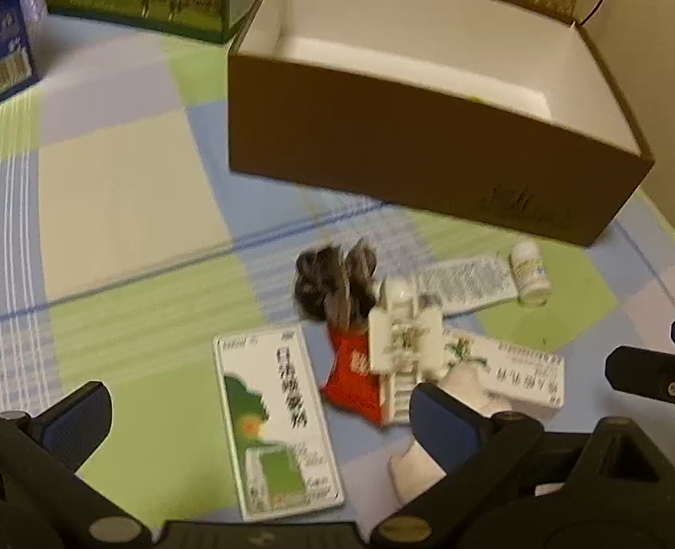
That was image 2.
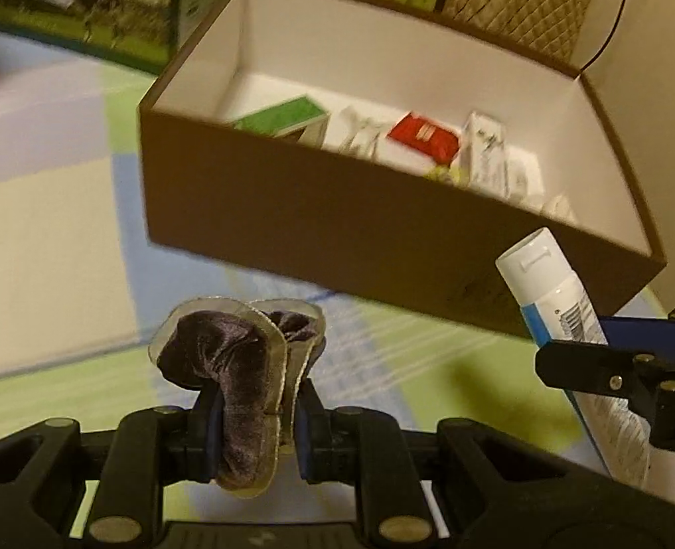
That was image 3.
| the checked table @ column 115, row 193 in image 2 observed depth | 14.6 inches. |
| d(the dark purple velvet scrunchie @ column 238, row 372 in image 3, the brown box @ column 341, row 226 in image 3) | 6.5 inches. |
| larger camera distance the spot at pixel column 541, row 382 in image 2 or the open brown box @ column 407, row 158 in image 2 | The open brown box @ column 407, row 158 in image 2. |
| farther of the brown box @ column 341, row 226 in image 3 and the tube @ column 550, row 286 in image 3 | The brown box. |
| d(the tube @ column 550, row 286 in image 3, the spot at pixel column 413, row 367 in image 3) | 6.1 inches. |
